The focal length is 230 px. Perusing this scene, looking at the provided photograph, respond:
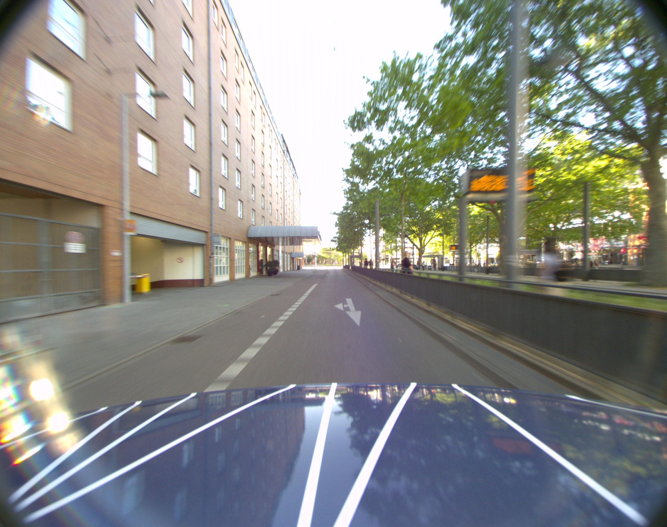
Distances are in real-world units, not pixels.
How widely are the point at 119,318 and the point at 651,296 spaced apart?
19517 mm

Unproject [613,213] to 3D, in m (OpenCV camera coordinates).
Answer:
(36.86, -7.00, 31.00)

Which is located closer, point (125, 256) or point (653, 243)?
point (125, 256)

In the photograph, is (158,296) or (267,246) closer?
(158,296)

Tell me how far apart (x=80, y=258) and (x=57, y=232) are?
132 cm

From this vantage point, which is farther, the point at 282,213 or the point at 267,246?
the point at 282,213

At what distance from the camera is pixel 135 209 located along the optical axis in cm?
1043

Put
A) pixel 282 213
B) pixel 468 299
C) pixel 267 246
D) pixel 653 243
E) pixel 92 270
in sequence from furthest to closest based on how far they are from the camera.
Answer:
pixel 282 213 > pixel 267 246 > pixel 653 243 > pixel 92 270 > pixel 468 299

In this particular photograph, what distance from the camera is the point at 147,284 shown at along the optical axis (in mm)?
12636

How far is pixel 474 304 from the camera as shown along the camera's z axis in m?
4.34

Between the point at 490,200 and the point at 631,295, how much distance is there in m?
9.94

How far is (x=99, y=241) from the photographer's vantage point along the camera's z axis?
8942mm

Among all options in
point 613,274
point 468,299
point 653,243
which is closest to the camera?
point 468,299

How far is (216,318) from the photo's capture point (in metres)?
7.62

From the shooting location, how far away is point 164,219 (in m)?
12.2

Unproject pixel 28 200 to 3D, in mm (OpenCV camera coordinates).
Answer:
(-11393, -2454, 8708)

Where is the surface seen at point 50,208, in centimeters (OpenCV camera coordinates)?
(-1092, -222, 900)

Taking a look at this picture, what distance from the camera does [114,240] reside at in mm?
9368

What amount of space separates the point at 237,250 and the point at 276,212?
53.5 feet

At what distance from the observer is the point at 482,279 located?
19.5 meters

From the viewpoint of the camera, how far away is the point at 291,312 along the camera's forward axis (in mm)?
8450

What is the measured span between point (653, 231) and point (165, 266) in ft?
87.9

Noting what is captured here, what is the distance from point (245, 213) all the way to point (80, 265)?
15.7 meters
